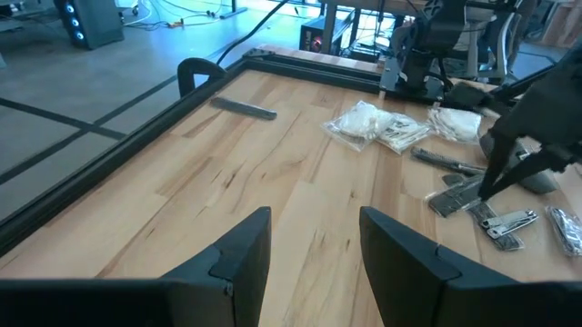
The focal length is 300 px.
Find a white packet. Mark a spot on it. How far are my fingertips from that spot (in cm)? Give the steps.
Where the fingertips would meet: at (320, 217), depth ≈ 11.0 cm
White packet: at (356, 127), depth ≈ 46.9 cm
Ahead = object depth − fingertip depth = 46.9 − 11.0 = 35.9 cm
Right of the fingertips ≈ 9.2 cm
Down from the fingertips ≈ -8.1 cm
Distance = √(ahead² + right² + down²) = √(35.9² + 9.2² + (-8.1)²) = 37.9 cm
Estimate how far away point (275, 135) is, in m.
0.471
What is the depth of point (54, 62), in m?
2.733
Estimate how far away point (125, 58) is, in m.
2.921
